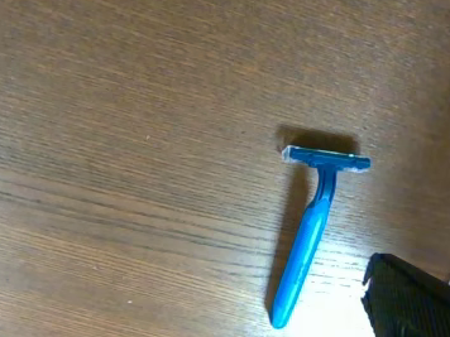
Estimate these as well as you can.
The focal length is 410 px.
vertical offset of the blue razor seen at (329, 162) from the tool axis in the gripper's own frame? The gripper's vertical error to the blue razor seen at (329, 162), expressed in its own frame, is 3.0 centimeters down.
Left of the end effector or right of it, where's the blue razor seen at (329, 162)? Measured against the claw, the blue razor seen at (329, 162) lies right.
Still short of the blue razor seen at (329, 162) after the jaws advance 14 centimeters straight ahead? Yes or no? no
